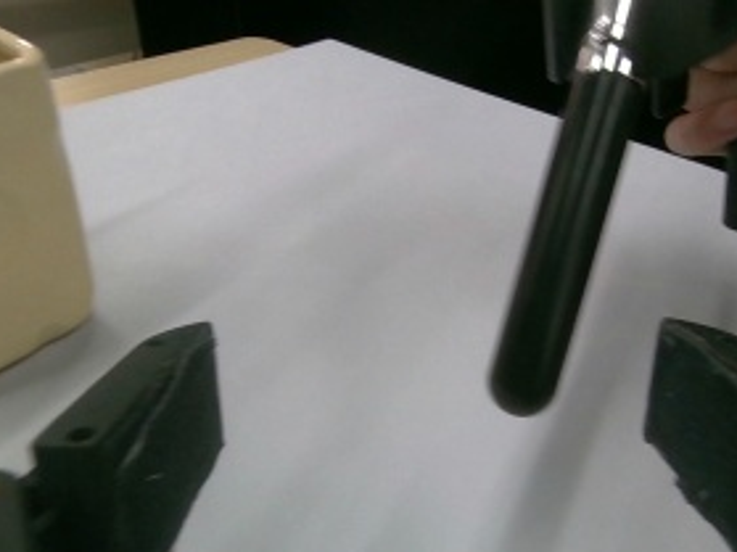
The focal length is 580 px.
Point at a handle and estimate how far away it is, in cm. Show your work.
Location: (608, 99)
Edges: (511, 409), (616, 71)
Size in the image = sqrt((616 - 511)^2 + (409 - 71)^2) = 354 px
Real size: about 7.8 cm
Distance = focal length * real size / size in the image = 580 * 7.8 / 354 = 12.8 cm
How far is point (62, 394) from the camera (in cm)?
21.3
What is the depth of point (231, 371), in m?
0.234
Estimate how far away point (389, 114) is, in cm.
46.6
